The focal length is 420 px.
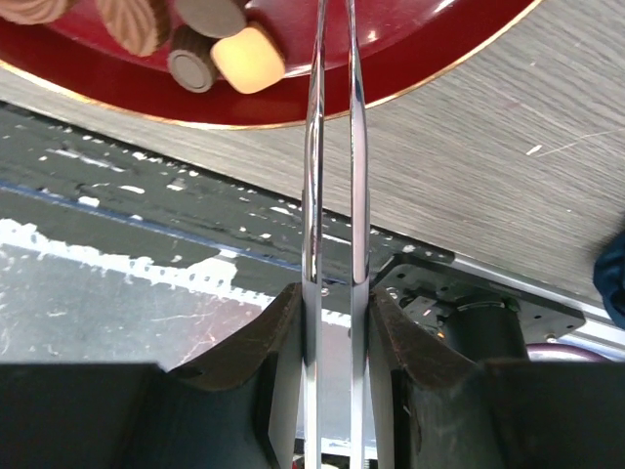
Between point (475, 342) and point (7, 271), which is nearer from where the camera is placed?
point (475, 342)

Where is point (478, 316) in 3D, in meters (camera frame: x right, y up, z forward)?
(0.130, -0.064, 0.319)

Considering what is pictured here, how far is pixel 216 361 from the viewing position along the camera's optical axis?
80 millimetres

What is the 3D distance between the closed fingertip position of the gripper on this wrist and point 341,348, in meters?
0.292

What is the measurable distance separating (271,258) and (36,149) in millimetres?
158

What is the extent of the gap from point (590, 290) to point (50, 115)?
40.0cm

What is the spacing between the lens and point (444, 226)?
0.284 meters

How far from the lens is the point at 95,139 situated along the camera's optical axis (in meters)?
0.243

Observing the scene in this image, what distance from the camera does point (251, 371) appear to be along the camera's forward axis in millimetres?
70

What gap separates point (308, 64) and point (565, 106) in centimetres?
13.3

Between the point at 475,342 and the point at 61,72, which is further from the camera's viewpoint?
the point at 475,342

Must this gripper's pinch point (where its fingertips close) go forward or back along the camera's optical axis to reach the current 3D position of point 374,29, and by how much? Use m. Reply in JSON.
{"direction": "forward", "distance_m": 0.034}

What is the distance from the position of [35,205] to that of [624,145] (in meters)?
0.357

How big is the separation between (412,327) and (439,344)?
0.011 m

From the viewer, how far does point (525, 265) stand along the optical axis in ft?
1.022

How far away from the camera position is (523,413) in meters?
0.030

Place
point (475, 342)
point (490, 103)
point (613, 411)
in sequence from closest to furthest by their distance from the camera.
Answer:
point (613, 411) < point (490, 103) < point (475, 342)

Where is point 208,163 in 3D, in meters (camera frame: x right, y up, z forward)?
(-0.060, 0.041, 0.252)

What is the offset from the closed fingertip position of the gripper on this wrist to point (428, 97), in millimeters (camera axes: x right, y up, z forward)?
(51, 89, 60)

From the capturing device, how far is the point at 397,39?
0.184 metres

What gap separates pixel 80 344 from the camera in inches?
17.27

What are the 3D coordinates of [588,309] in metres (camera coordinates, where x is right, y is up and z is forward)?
(0.246, -0.067, 0.357)

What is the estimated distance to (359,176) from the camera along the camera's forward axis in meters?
0.124

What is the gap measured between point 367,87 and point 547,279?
23.9cm

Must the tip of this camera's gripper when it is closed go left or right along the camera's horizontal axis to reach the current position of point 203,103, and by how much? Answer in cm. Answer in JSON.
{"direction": "left", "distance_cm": 5.7}

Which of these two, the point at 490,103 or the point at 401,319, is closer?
the point at 401,319

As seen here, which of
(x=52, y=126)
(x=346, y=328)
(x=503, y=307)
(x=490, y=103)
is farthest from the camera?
(x=346, y=328)
